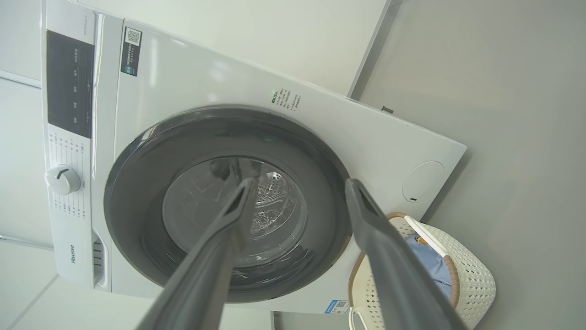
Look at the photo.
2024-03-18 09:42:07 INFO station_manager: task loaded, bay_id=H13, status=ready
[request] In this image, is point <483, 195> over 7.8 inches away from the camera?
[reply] yes
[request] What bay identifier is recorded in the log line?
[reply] H13
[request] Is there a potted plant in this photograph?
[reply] No, there is not.
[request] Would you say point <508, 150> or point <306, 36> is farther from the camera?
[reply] point <306, 36>
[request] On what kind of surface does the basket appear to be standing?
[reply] A plain grey floor.
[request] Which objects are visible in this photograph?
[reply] A front-loading appliance, a laundry basket containing fabric, and two gripper fingers are visible.
